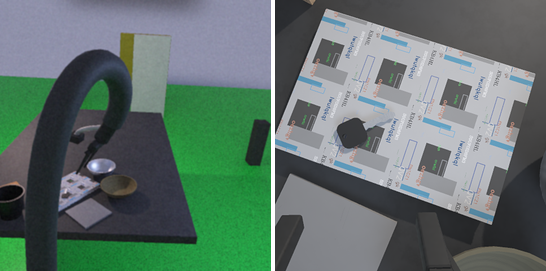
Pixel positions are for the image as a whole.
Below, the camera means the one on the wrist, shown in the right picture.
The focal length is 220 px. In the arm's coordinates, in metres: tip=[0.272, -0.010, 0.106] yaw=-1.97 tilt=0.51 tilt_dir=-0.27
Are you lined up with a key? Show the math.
Key: pixel (359, 130)
Going straight down, the gripper lands at: (383, 187)
Offset right in the picture ≈ -0.018 m
Offset up in the picture ≈ 0.049 m
Picture right, in the arm's axes = (cos(yaw), sin(yaw)) = (cos(-1.97), sin(-1.97)) = (-0.389, -0.921)
Picture up, in the arm's axes = (-sin(yaw), cos(yaw)) = (0.921, -0.389)
Move = offset right × picture right + offset up × picture up = -0.018 × (-0.389, -0.921) + 0.049 × (0.921, -0.389) = (0.052, -0.002) m
Target = tip + move = (0.272, -0.010) + (0.052, -0.002) = (0.324, -0.012) m
Distance to move = √(0.052² + (-0.002)²) = 0.052 m
Lined up (within 0.02 m)? 0.052 ≥ 0.02, so no
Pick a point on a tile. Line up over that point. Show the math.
Tile: pixel (329, 230)
Going straight down, the gripper lands at: (383, 187)
Offset right in the picture ≈ -0.046 m
Offset up in the picture ≈ -0.036 m
Picture right, in the arm's axes = (cos(yaw), sin(yaw)) = (cos(-1.97), sin(-1.97)) = (-0.389, -0.921)
Picture up, in the arm's axes = (-sin(yaw), cos(yaw)) = (0.921, -0.389)
Move = offset right × picture right + offset up × picture up = -0.046 × (-0.389, -0.921) + (-0.036) × (0.921, -0.389) = (-0.015, 0.056) m
Target = tip + move = (0.272, -0.010) + (-0.015, 0.056) = (0.257, 0.046) m
Distance to move = √((-0.015)² + 0.056²) = 0.058 m
Lined up already (within 0.02 m)? 0.058 ≥ 0.02, so no
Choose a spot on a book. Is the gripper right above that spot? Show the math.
Book: pixel (431, 105)
Going straight down, the gripper lands at: (383, 187)
Offset right in the picture ≈ 0.043 m
Offset up in the picture ≈ 0.070 m
Picture right, in the arm's axes = (cos(yaw), sin(yaw)) = (cos(-1.97), sin(-1.97)) = (-0.389, -0.921)
Picture up, in the arm's axes = (-sin(yaw), cos(yaw)) = (0.921, -0.389)
Move = offset right × picture right + offset up × picture up = 0.043 × (-0.389, -0.921) + 0.070 × (0.921, -0.389) = (0.048, -0.067) m
Target = tip + move = (0.272, -0.010) + (0.048, -0.067) = (0.320, -0.077) m
Distance to move = √(0.048² + (-0.067)²) = 0.082 m
Lined up (within 0.02 m)? 0.082 ≥ 0.02, so no
